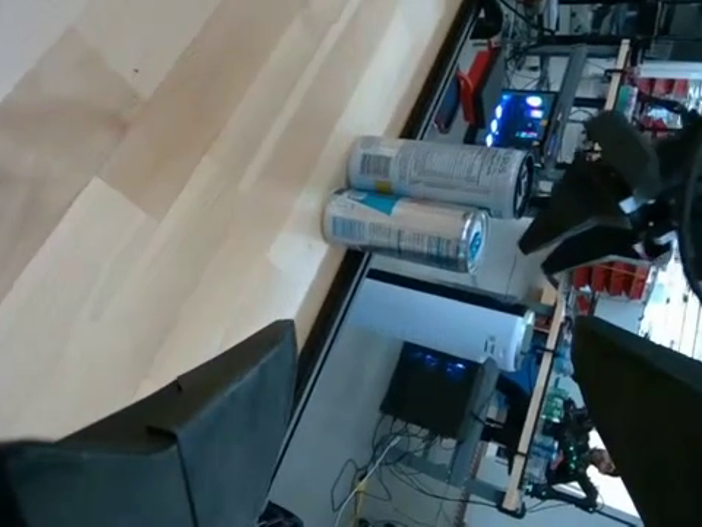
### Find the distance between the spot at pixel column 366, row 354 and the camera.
The camera sees the spot at pixel column 366, row 354 at a depth of 254 cm.

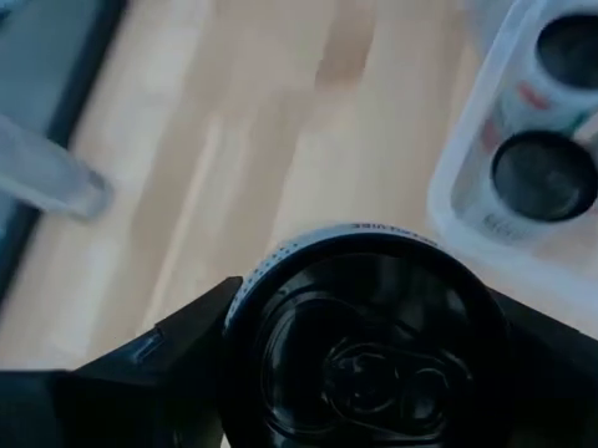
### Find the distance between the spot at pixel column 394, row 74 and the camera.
The camera sees the spot at pixel column 394, row 74 at a depth of 42 cm.

